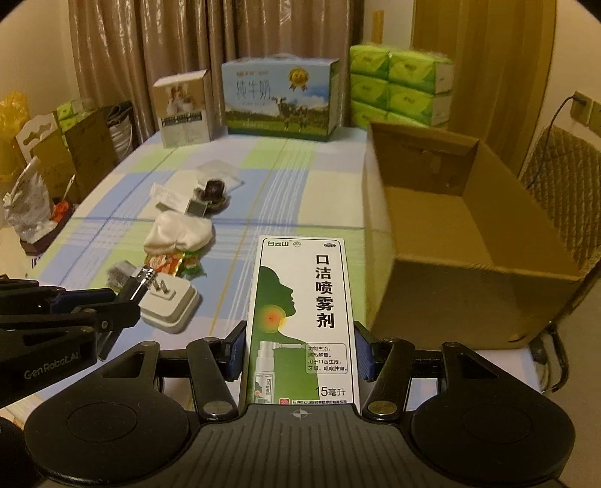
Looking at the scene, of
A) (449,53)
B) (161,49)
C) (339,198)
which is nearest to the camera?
(339,198)

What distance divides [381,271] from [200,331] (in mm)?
199

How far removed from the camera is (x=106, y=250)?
1.263ft

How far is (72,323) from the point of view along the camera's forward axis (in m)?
0.105

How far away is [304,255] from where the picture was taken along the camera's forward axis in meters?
0.153

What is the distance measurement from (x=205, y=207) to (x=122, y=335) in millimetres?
232

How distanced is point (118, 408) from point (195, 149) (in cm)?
69.5

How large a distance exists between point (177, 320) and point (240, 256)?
0.129 metres

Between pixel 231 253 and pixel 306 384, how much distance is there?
0.297 metres

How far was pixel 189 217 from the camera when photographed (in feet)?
1.275

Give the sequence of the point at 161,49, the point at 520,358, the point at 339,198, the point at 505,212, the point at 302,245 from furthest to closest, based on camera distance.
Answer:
the point at 161,49 > the point at 339,198 > the point at 505,212 > the point at 520,358 > the point at 302,245

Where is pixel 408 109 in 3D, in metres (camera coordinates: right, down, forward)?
(0.257, -0.355, 0.558)

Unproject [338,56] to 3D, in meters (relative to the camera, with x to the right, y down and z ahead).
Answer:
(0.205, -1.064, 1.178)

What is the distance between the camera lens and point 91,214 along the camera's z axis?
459mm

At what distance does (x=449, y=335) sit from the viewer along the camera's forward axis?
24.6cm

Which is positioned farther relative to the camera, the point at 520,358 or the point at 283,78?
the point at 283,78

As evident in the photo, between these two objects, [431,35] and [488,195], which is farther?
[431,35]

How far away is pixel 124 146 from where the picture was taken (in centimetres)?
129.3

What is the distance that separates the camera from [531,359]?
0.245 m

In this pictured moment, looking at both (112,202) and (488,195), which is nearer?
(488,195)

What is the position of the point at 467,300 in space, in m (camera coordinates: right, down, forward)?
(0.141, 0.033, 0.205)

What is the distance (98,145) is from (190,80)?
2.983 ft

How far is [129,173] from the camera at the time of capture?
56.1 centimetres
